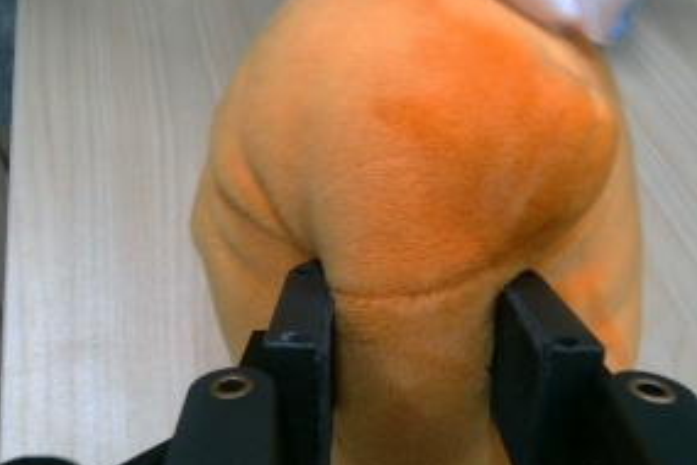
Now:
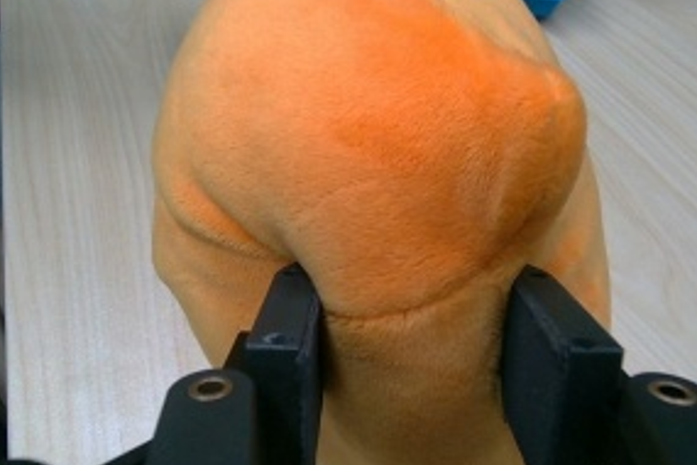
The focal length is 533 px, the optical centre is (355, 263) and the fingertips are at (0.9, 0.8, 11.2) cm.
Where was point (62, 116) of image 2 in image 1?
[86, 39]
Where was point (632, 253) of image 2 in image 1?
[650, 315]
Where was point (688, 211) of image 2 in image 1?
out of view
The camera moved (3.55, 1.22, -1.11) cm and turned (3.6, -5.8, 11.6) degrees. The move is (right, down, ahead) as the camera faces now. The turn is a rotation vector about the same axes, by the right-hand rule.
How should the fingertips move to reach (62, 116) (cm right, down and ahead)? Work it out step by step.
In image 1: (86, 39)
Lens distortion: small
Without the rotation = (86, 39) rotated by (-3.6, 5.8, -11.6) degrees = (122, 136)
Parallax in x = 122 − 62 = 60 px
Pixels from centre = 122 − 355 = -233 px
Depth = (focal length × move right − pixels from centre × move ahead) ÷ parallax = (533 × 3.55 − (-233) × (-1.11)) ÷ 60 = (1892.15 − 258.63) ÷ 60 = 1633.52 ÷ 60 = 27.2 cm
Right of the camera ≈ -15.1 cm
Down from the camera ≈ -7.6 cm
From the fingertips = (right, down, depth) − fingertips = (-15.1, -7.6, 27.2) − (0.9, 0.8, 11.2) = (-16.0, -8.4, 16.0) cm
Between the fingers? no
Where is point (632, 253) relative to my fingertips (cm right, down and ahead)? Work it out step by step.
In image 1: (650, 315)
Lens distortion: small
Without the rotation = (650, 315) rotated by (-3.6, 5.8, -11.6) degrees = (735, 283)
Parallax in x = 735 − 632 = 103 px
Pixels from centre = 735 − 355 = 380 px
Depth = (focal length × move right − pixels from centre × move ahead) ÷ parallax = (533 × 3.55 − 380 × (-1.11)) ÷ 103 = (1892.15 − (-421.8)) ÷ 103 = 2313.95 ÷ 103 = 22.5 cm
Right of the camera = (x − centre x) × depth ÷ focal length = (632 − 355) × 22.5 ÷ 533 = 11.7 cm
Down from the camera = (y − centre y) × depth ÷ focal length = (253 − 263) × 22.5 ÷ 533 = -0.4 cm
From the fingertips = (right, down, depth) − fingertips = (11.7, -0.4, 22.5) − (0.9, 0.8, 11.2) = (10.8, -1.2, 11.3) cm
Between the fingers? no
